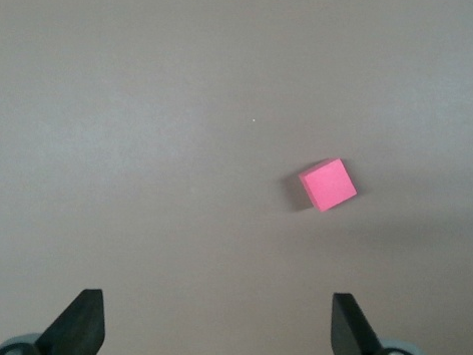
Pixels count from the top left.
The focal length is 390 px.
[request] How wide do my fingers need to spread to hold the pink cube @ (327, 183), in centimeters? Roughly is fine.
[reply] Approx. 6 centimeters.
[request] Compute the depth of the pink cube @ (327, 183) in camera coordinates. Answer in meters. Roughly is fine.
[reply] Approx. 0.57 meters.
